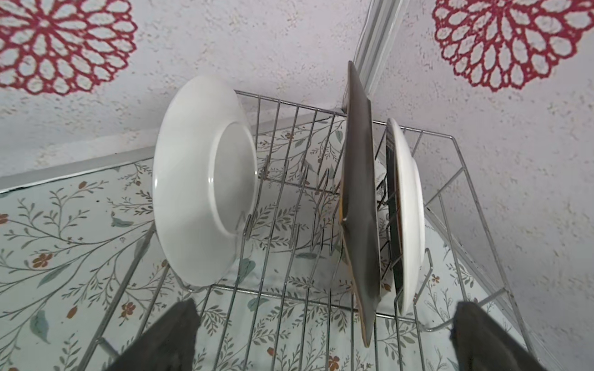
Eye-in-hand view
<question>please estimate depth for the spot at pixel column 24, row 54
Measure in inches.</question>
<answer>approximately 13.8 inches</answer>
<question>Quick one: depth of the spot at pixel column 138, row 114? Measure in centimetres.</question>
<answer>approximately 46.3 centimetres</answer>
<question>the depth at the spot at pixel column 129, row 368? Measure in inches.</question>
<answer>approximately 3.0 inches</answer>
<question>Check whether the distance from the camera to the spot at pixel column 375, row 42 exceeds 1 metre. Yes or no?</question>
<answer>no</answer>
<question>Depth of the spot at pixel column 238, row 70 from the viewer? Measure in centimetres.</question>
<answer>approximately 47.9 centimetres</answer>
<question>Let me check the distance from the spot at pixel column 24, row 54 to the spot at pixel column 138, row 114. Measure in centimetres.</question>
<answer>approximately 13.5 centimetres</answer>
